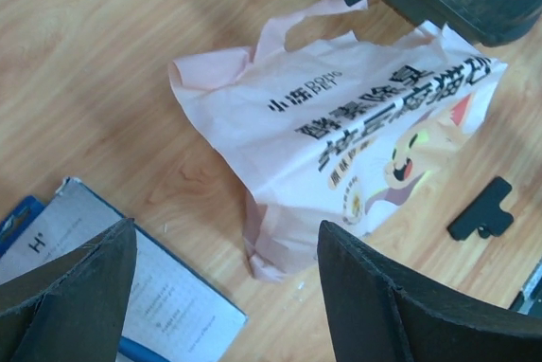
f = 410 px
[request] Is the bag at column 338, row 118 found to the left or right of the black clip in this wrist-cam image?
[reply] left
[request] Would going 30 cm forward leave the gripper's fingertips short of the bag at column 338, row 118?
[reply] No
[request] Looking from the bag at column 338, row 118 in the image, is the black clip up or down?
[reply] down
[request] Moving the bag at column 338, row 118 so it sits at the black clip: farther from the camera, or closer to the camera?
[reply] farther
